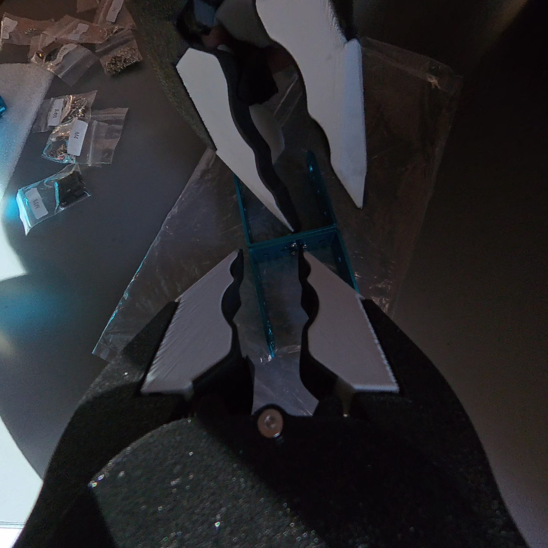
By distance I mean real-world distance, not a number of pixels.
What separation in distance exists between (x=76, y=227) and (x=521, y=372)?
31.9 centimetres

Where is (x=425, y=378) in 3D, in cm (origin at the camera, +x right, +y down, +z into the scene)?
(4.3, 3.0, 6.5)

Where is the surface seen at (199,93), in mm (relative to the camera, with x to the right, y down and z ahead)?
(-37, -90, 115)

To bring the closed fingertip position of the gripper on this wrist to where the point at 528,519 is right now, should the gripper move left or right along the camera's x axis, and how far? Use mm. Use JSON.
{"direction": "right", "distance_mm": 127}

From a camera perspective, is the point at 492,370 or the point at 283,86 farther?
the point at 283,86

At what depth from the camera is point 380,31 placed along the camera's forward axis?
0.671 feet

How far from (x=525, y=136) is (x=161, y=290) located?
0.936 ft

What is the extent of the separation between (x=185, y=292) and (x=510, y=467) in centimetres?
18.7

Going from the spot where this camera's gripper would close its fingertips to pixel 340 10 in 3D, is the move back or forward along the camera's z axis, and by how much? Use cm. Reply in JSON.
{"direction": "back", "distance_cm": 7.4}

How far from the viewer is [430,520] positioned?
0.039 metres

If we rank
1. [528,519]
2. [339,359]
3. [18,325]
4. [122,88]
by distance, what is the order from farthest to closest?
[122,88], [18,325], [528,519], [339,359]

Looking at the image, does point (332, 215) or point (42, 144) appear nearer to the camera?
point (332, 215)

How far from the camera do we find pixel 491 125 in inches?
6.74

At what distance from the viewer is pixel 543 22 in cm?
18.9

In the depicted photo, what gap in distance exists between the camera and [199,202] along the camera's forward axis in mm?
180

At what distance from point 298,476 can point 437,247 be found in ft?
0.529

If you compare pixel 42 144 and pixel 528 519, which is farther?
pixel 42 144

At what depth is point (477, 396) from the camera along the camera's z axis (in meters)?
0.130

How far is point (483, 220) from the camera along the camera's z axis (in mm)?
154

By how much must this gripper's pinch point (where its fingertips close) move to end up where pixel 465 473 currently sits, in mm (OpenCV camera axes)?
(39, 56, -105)

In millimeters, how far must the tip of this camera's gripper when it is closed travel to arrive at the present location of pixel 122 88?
227

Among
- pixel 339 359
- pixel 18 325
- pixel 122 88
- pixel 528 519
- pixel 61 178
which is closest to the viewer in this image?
pixel 339 359

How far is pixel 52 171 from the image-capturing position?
20.1 centimetres

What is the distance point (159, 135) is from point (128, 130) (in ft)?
0.104

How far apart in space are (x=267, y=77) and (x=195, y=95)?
0.044 metres

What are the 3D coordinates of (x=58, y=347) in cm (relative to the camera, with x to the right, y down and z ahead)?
(-15.1, 5.1, 16.1)

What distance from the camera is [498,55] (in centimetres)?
18.6
